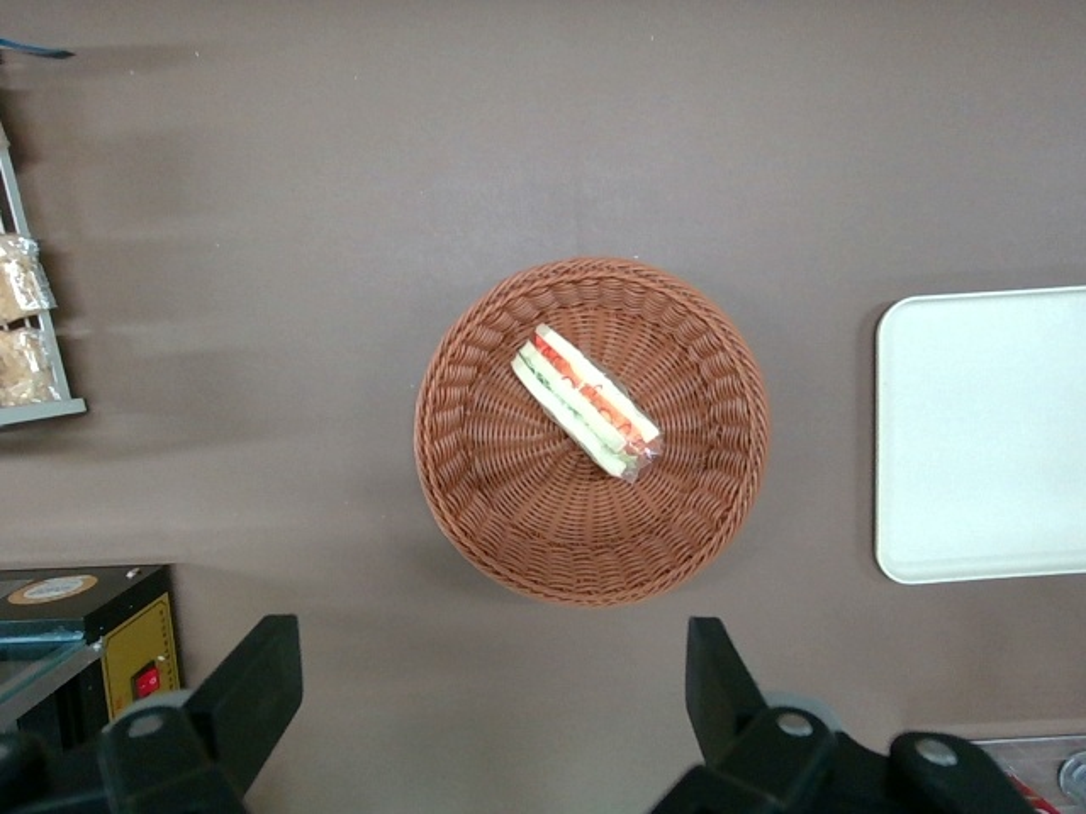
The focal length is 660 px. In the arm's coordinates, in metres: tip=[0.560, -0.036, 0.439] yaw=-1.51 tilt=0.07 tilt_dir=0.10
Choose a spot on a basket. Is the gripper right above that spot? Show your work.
Basket: pixel (475, 492)
Spot straight below the gripper: (533, 429)
Gap right in the picture ≈ -0.052 m
Gap up in the picture ≈ -0.055 m
Picture right, in the arm's axes = (cos(yaw), sin(yaw)) = (cos(-1.51), sin(-1.51)) = (0.061, -0.998)
Picture up, in the arm's axes = (-sin(yaw), cos(yaw)) = (0.998, 0.061)
Move = gap right * picture right + gap up * picture up = -0.052 * (0.061, -0.998) + (-0.055) * (0.998, 0.061) = (-0.058, 0.049) m
Goal = tip + move = (0.560, -0.036) + (-0.058, 0.049) = (0.502, 0.013) m
Distance to move = sqrt((-0.058)^2 + 0.049^2) = 0.076 m
Lined up (within 0.02 m)? 0.076 >= 0.02, so no
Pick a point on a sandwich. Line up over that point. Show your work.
Sandwich: pixel (582, 401)
Spot straight below the gripper: (533, 429)
Gap right in the picture ≈ 0.040 m
Gap up in the picture ≈ 0.031 m
Picture right, in the arm's axes = (cos(yaw), sin(yaw)) = (cos(-1.51), sin(-1.51)) = (0.061, -0.998)
Picture up, in the arm's axes = (-sin(yaw), cos(yaw)) = (0.998, 0.061)
Move = gap right * picture right + gap up * picture up = 0.040 * (0.061, -0.998) + 0.031 * (0.998, 0.061) = (0.033, -0.038) m
Goal = tip + move = (0.560, -0.036) + (0.033, -0.038) = (0.593, -0.074) m
Distance to move = sqrt(0.033^2 + (-0.038)^2) = 0.050 m
Already lined up (within 0.02 m)? 0.050 >= 0.02, so no
